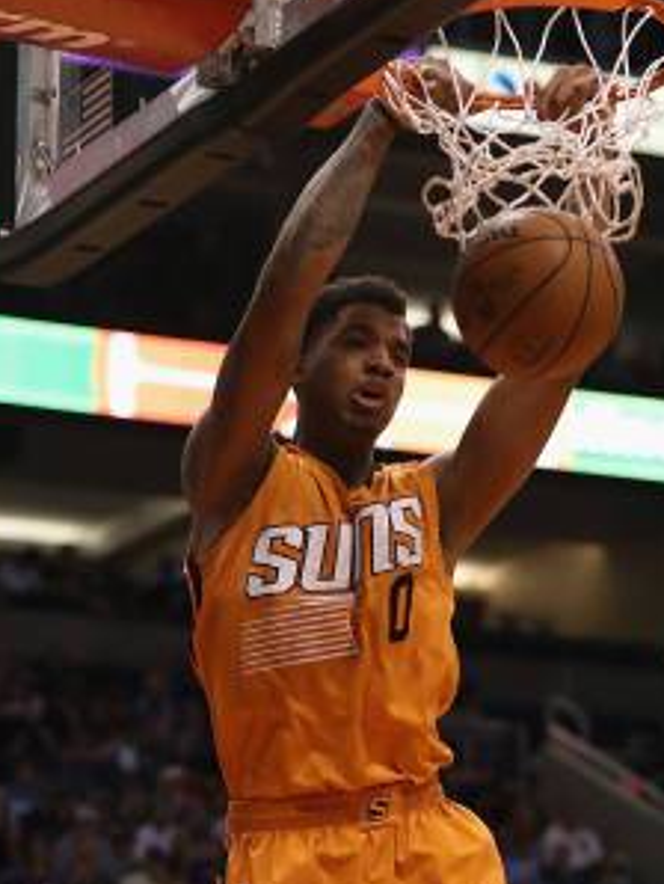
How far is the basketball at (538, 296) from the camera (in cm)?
532.0
